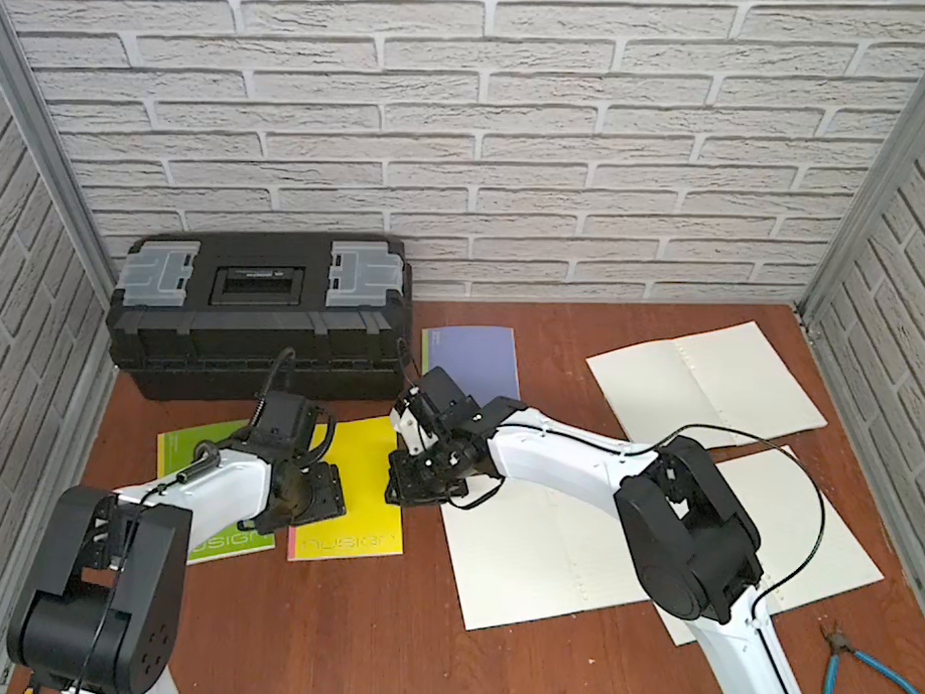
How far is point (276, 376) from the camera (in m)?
0.813
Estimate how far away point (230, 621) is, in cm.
89.0
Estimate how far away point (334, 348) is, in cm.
99.3
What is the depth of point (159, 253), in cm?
103.9
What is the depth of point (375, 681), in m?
0.849
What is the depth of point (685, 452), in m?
0.616
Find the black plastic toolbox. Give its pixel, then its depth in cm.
(204, 315), 97.1 cm
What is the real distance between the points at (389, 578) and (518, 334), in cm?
45.6
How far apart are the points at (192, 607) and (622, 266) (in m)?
0.839
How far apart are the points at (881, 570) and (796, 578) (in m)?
0.473
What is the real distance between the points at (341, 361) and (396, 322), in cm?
9.4
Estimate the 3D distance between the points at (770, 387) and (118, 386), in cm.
100.4
